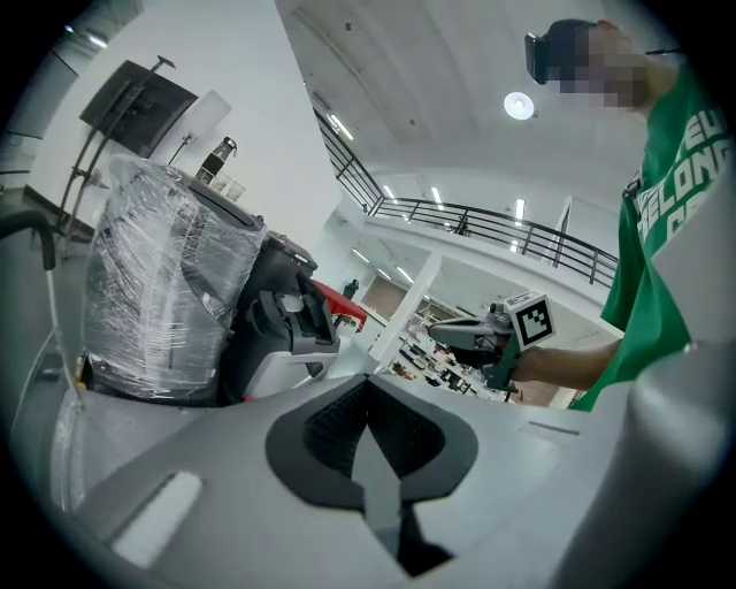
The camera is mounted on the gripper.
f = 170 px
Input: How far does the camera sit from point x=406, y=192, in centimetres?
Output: 718.9 cm
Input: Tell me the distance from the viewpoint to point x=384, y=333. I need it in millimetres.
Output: 3281 mm
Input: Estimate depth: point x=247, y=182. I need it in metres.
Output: 1.512 m
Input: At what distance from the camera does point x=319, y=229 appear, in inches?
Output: 93.1 in
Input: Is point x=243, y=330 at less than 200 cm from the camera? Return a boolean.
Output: true
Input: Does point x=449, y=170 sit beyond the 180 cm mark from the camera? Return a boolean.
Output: true
